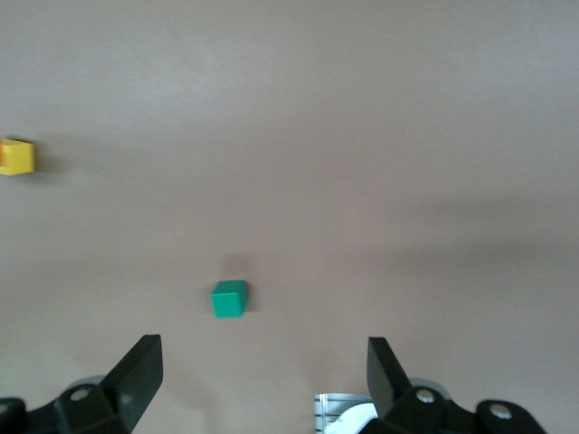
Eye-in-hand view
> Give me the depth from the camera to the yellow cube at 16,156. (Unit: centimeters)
57.6
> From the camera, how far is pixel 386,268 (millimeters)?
618
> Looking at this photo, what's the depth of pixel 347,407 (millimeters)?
709
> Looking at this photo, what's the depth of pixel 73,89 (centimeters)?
57.2
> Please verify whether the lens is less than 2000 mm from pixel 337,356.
Yes.
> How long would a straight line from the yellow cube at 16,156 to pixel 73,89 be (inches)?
5.8
